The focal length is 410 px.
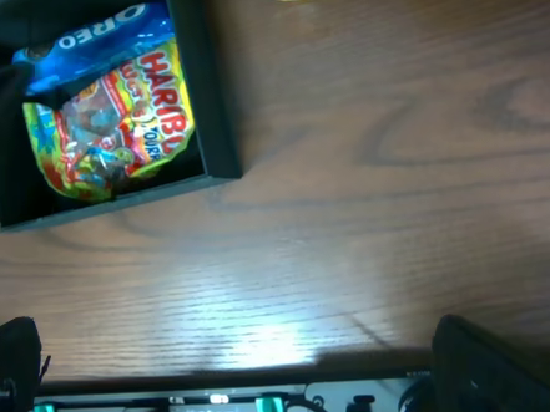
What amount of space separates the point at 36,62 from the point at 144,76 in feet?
0.326

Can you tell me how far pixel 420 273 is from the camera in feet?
1.097

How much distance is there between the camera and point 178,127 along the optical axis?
340 mm

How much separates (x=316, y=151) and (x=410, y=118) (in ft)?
0.254

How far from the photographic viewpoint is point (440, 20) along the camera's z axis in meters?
0.323

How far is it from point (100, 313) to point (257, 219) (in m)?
0.189

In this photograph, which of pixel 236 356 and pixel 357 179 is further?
pixel 236 356

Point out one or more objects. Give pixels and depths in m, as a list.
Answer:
- Oreo packet [91,40]: 0.332 m

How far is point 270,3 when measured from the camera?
1.137ft

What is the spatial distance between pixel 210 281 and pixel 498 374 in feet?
1.012

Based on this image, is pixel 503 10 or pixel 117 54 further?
pixel 117 54

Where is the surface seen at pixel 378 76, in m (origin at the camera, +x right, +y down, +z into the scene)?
(0.082, -0.104, 0.333)

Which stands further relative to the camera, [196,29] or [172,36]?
[172,36]

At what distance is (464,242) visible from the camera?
32.8 centimetres

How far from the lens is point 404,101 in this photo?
0.331m

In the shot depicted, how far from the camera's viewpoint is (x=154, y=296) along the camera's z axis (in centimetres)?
37.9

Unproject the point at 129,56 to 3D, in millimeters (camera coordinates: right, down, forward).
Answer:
(-130, -133, 346)

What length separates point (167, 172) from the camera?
0.357 meters
